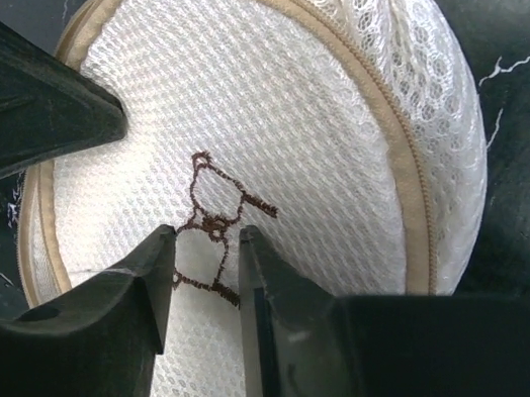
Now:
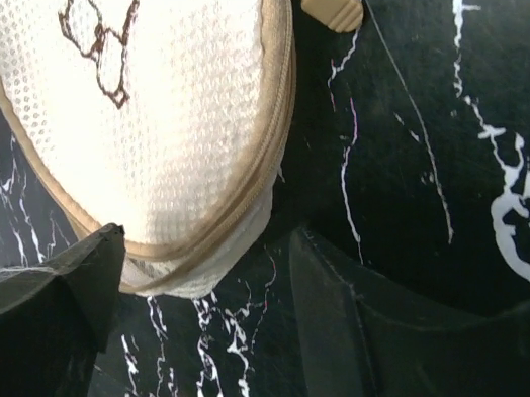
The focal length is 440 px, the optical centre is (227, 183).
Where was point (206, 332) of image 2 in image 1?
hidden
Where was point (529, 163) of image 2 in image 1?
out of view
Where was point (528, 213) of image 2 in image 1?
out of view
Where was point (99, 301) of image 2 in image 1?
on the gripper
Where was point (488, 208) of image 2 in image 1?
out of view
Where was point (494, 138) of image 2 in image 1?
out of view
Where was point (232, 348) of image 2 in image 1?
hidden
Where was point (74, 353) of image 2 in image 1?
on the gripper
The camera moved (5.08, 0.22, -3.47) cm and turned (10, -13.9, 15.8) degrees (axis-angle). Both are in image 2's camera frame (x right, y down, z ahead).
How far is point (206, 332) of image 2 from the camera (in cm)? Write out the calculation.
In image 1: hidden, so can't triangulate
Estimated depth: about 20.8 cm
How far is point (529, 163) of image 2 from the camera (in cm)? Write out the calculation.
In image 1: out of view, so can't triangulate
Estimated depth: about 10.1 cm
